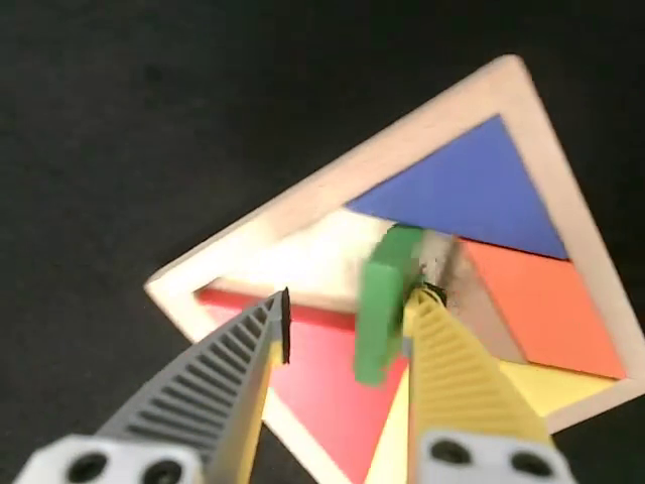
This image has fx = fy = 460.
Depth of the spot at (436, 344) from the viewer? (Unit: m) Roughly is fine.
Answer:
0.10 m
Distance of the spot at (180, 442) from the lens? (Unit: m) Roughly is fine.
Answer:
0.08 m
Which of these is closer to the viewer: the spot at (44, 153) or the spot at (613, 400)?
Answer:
The spot at (44, 153)
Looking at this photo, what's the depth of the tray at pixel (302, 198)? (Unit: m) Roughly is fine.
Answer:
0.12 m
